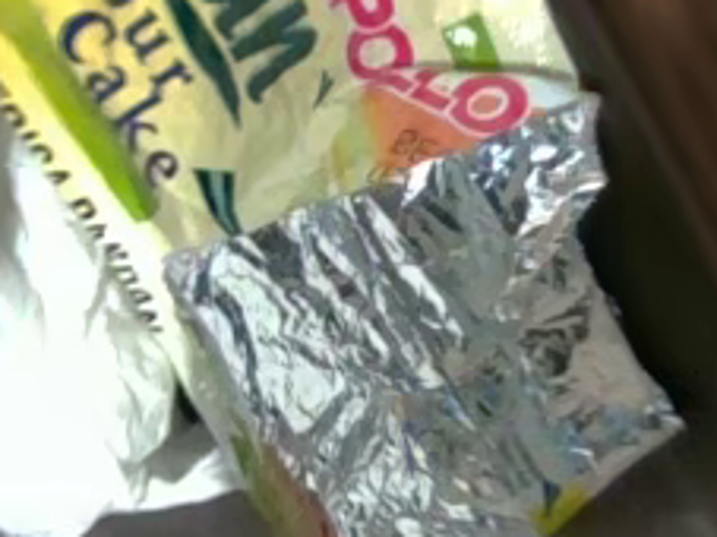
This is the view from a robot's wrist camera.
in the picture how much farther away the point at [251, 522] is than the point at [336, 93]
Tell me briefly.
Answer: 3.9 centimeters more distance.
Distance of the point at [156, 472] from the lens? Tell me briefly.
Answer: About 10.4 centimeters.
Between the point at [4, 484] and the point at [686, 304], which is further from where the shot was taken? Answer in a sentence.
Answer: The point at [686, 304] is deeper.
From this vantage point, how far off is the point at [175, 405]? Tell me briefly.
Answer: Maybe 10.4 centimeters.
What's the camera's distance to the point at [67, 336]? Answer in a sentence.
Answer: It's about 9.9 centimeters away.
